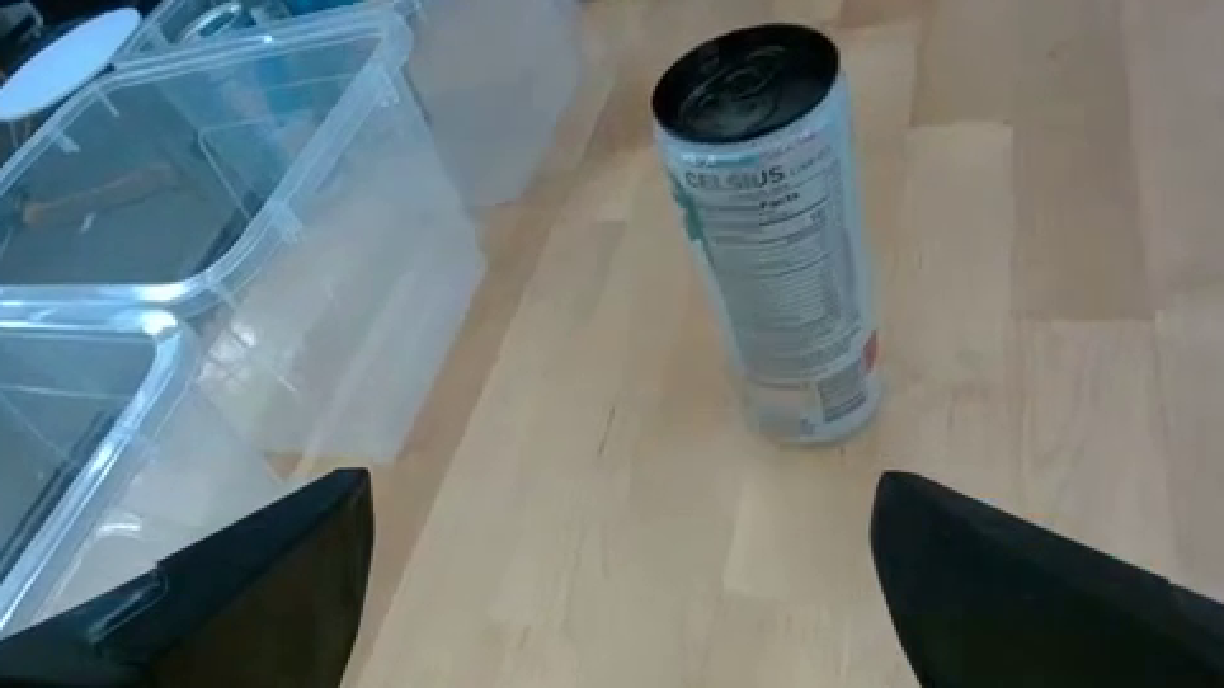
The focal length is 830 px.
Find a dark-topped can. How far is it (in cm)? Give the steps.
Pixel: (770, 237)
Edges: (700, 252), (860, 220)
Size in pixels = √((860 - 700)² + (252 - 220)²) = 163 px
Physical size ≈ 5.0 cm
Distance from the camera = focal length × physical size / size in pixels = 830 × 5.0 / 163 = 25.5 cm
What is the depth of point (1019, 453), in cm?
30.0
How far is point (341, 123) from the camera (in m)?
0.341
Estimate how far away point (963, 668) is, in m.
0.085
